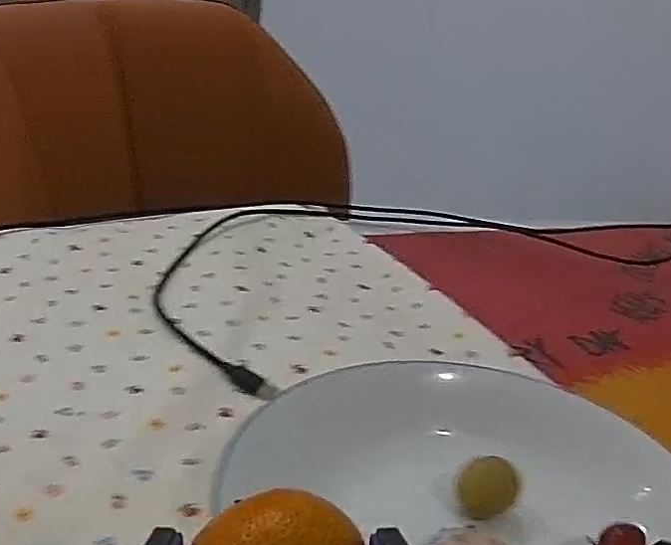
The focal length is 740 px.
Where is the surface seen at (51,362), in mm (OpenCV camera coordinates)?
(-145, 44, 359)

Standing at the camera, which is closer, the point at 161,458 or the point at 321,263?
the point at 161,458

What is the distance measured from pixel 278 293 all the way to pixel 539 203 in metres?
0.733

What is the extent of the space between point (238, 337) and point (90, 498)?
0.496 ft

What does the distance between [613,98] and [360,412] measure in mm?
810

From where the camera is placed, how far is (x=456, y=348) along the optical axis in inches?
17.22

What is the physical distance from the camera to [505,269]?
580 mm

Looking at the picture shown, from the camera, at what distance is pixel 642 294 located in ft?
1.946

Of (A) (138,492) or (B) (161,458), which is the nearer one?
(A) (138,492)

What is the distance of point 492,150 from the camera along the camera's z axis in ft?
3.871

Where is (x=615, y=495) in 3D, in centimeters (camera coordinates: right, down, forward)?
(12.6, 9.5, 30.1)

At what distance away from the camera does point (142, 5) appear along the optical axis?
730mm

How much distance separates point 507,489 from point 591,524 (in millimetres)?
47

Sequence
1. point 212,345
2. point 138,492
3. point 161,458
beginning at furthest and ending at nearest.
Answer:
1. point 212,345
2. point 161,458
3. point 138,492

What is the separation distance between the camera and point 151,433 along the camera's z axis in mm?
317

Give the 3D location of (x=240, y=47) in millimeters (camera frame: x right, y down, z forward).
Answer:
(-99, -246, 773)

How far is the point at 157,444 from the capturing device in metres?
0.312

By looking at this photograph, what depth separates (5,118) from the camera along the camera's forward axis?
0.549 meters

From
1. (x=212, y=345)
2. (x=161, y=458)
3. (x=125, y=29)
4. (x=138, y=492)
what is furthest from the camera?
(x=125, y=29)

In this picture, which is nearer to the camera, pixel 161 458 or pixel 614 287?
pixel 161 458

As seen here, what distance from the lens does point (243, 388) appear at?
1.196 ft

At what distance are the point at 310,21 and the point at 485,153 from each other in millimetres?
610

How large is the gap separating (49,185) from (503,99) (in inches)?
30.46
